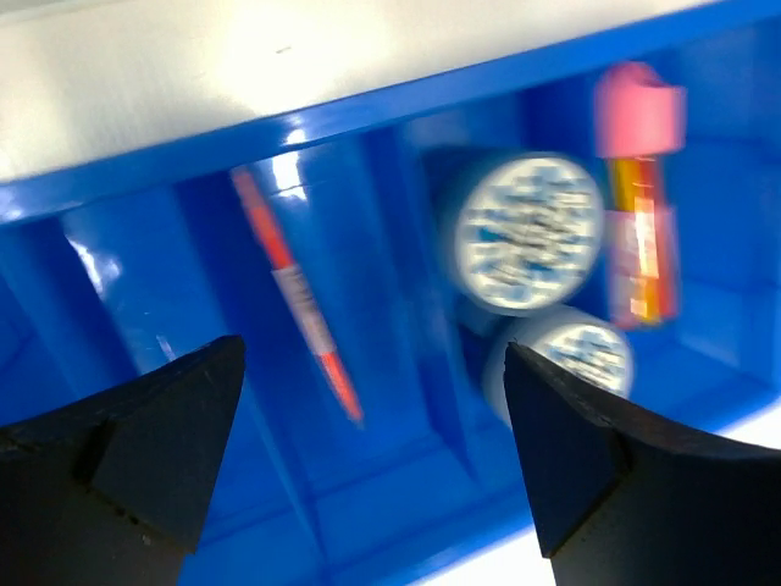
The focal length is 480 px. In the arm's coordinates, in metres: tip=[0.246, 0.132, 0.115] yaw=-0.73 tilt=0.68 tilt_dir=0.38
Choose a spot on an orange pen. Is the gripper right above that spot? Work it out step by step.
Orange pen: at (288, 275)
Going straight down, the gripper lands at: (314, 279)
Gap right in the picture ≈ -0.014 m
Gap up in the picture ≈ 0.005 m
Picture right, in the arm's axes = (cos(yaw), sin(yaw)) = (cos(-0.73), sin(-0.73)) = (0.745, -0.667)
Picture up, in the arm's axes = (-sin(yaw), cos(yaw)) = (0.667, 0.745)
Move = gap right × picture right + gap up × picture up = -0.014 × (0.745, -0.667) + 0.005 × (0.667, 0.745) = (-0.007, 0.013) m
Goal = tip + move = (0.246, 0.132) + (-0.007, 0.013) = (0.239, 0.145) m
Length of the move = √((-0.007)² + 0.013²) = 0.015 m
Lined up (within 0.02 m)? 0.015 < 0.02, so yes
